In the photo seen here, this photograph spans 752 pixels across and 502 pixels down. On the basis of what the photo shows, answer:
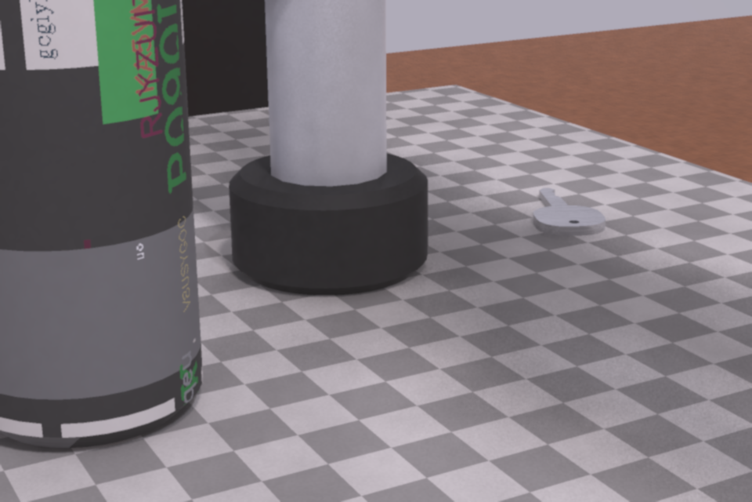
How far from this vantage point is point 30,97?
29.3 cm

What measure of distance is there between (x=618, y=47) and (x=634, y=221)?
17.235 feet

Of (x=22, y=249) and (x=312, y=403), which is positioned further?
(x=312, y=403)

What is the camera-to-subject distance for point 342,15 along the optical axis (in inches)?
16.21

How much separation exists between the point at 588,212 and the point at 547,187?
0.165 feet

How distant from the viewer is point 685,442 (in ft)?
1.077

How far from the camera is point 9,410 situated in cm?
32.1

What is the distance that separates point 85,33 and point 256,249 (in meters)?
0.150

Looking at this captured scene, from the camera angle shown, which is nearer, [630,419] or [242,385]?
[630,419]

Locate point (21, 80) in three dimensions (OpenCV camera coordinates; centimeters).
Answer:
(-8.0, -3.9, 29.1)

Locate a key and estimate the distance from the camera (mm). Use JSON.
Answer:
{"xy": [566, 217], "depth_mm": 497}

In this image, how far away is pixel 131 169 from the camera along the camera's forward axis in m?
0.306

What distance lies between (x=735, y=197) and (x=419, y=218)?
16.7 cm

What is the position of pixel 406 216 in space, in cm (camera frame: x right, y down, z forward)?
(1.0, -1.1, 43.0)

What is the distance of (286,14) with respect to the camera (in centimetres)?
41.4

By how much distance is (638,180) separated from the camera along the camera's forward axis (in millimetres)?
561

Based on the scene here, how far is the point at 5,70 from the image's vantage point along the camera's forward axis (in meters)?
0.291

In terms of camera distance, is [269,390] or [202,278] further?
[202,278]
